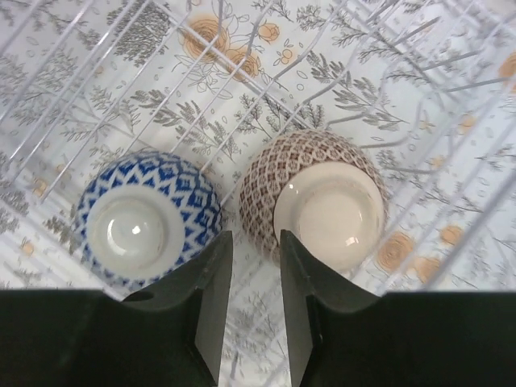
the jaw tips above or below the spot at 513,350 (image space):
above
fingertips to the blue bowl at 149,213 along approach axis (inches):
1.9
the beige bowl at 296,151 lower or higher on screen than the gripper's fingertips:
higher
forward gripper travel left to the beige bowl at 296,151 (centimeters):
8.1
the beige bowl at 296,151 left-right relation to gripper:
right
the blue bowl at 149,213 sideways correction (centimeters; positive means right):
-7.3
